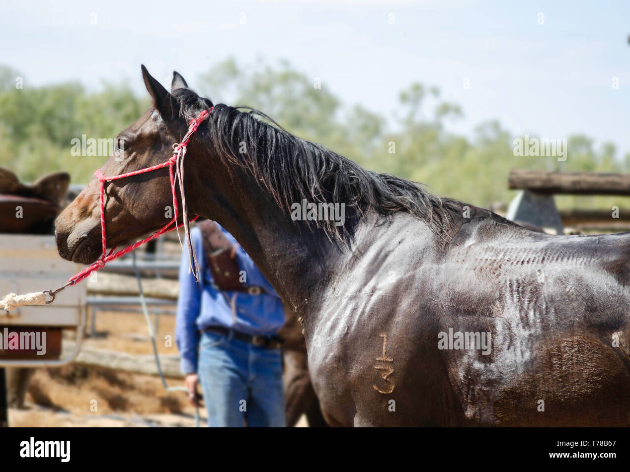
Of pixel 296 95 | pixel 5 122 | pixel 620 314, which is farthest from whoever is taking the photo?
pixel 296 95

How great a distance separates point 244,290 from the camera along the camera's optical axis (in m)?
3.92

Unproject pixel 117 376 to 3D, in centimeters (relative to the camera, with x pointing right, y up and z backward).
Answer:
(-285, -204, -811)

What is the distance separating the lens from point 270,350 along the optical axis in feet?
13.0

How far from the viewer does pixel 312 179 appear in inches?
107

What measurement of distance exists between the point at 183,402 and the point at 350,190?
572 centimetres

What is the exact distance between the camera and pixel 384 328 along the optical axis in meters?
2.42

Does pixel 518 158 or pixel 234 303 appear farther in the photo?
pixel 518 158

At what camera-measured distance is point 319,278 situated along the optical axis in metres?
2.71

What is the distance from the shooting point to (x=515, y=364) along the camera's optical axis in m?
2.23

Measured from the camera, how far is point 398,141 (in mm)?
60266

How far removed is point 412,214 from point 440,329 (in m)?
0.60

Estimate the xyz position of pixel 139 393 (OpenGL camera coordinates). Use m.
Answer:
(-2.43, -2.19, -7.79)

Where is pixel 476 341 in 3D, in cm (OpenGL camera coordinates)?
(66, -43, -229)

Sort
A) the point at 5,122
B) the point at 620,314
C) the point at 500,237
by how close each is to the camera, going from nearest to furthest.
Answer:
the point at 620,314
the point at 500,237
the point at 5,122

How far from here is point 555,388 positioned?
2.15 metres

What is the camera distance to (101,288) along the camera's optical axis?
742cm

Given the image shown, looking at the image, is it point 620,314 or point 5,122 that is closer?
point 620,314

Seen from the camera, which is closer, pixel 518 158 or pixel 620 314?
pixel 620 314

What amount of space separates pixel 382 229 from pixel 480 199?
45.2 metres

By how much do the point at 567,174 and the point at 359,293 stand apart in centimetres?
444

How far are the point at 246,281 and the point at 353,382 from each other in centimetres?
163

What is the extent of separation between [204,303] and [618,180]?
4.83m
